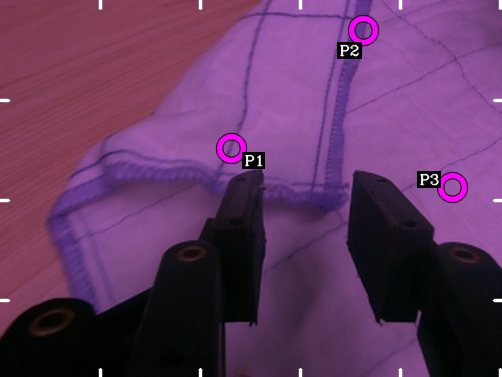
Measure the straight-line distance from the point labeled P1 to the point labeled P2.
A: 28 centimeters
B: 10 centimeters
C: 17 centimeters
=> B
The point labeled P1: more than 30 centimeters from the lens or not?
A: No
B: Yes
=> A
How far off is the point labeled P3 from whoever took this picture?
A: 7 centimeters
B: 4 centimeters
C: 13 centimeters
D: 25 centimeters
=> C
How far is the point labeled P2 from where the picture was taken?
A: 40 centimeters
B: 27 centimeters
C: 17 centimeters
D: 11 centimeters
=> C
